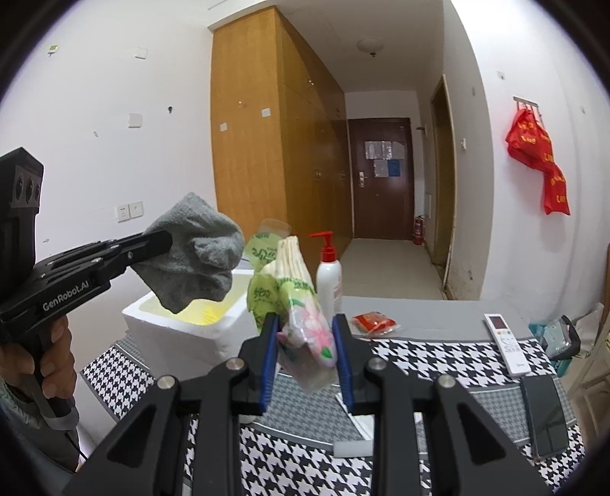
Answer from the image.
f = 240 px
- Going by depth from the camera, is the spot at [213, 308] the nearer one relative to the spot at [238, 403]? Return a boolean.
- false
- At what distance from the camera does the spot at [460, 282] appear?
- approx. 154.2 cm
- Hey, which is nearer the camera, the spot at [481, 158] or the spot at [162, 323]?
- the spot at [162, 323]
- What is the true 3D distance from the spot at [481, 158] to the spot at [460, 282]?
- approx. 96.5 cm
